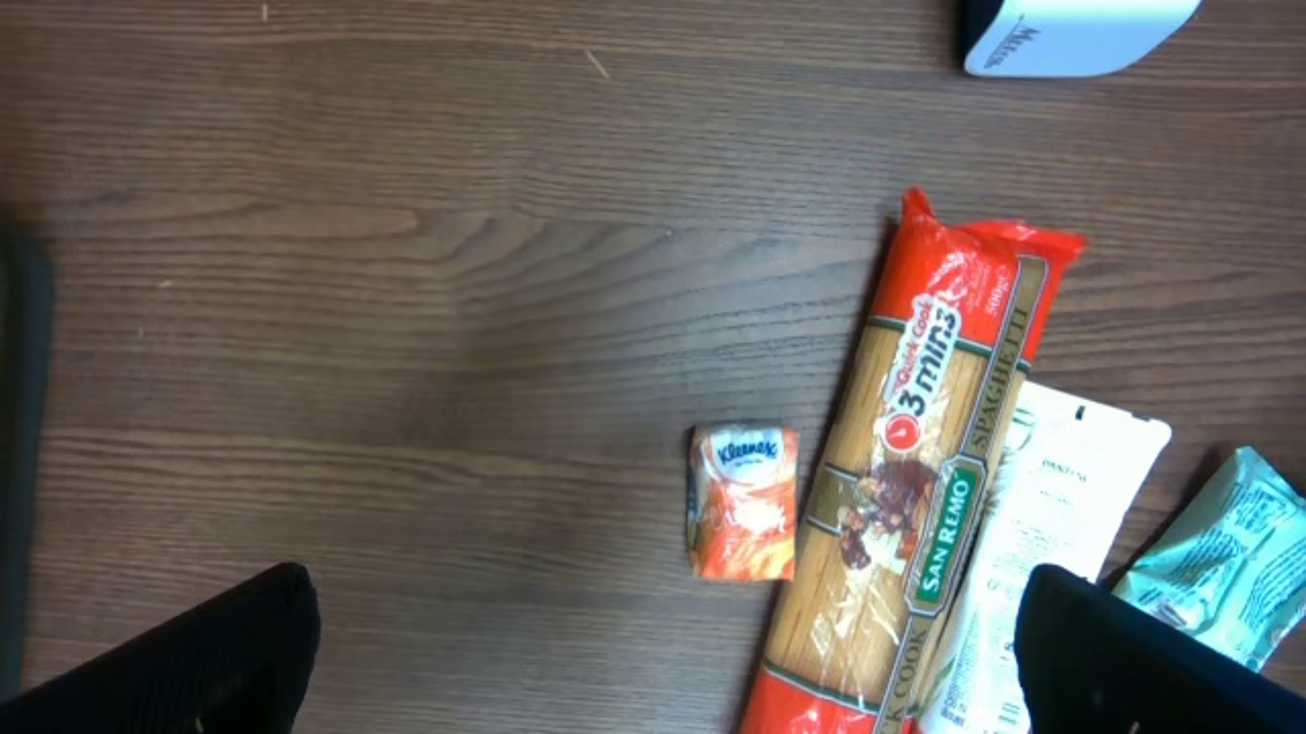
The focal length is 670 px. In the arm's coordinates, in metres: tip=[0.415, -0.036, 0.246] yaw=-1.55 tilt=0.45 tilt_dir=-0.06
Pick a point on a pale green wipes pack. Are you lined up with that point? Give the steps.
Pale green wipes pack: at (1217, 580)
Going straight down, the gripper lands at: (634, 432)
Error right in the image ≈ 0.293 m
Error up in the image ≈ -0.068 m
Image right, in the arm's axes = (cos(yaw), sin(yaw)) = (cos(-1.55), sin(-1.55)) = (0.021, -1.000)
Image up, in the arm's axes = (-sin(yaw), cos(yaw)) = (1.000, 0.021)
Move = error right × image right + error up × image up = 0.293 × (0.021, -1.000) + (-0.068) × (1.000, 0.021) = (-0.062, -0.294) m
Target = tip + move = (0.415, -0.036) + (-0.062, -0.294) = (0.353, -0.330) m
Length of the move = √((-0.062)² + (-0.294)²) = 0.300 m
Lined up (within 0.02 m)? 0.300 ≥ 0.02, so no
